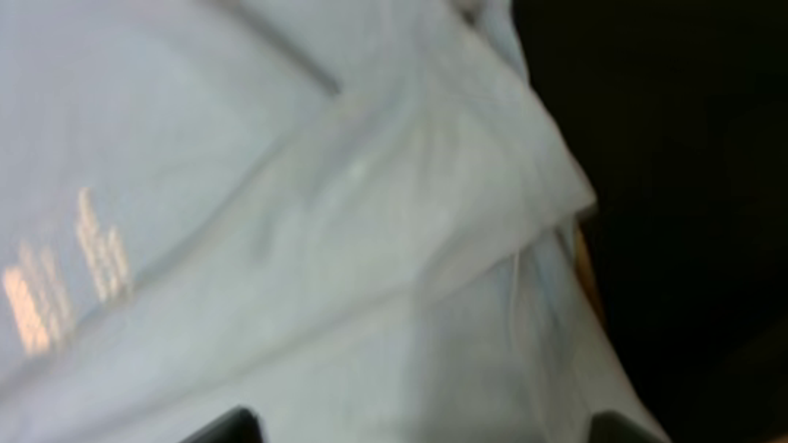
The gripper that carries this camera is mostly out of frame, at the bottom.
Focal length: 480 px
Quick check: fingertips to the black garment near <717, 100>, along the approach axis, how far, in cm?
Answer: Approx. 8.2 cm.
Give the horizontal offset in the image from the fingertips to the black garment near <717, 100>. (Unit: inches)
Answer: 3.6 in right.
